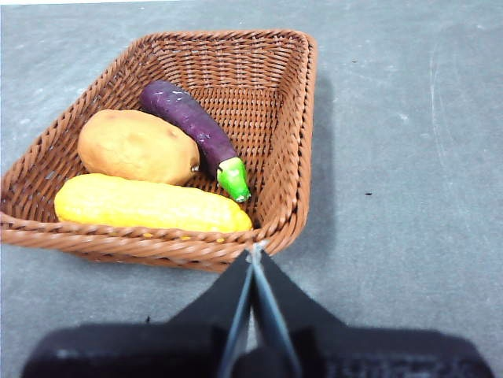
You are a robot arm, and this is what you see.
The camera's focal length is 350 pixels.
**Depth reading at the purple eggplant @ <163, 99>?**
12.0 inches

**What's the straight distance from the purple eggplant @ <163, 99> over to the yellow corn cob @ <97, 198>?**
4.7 inches

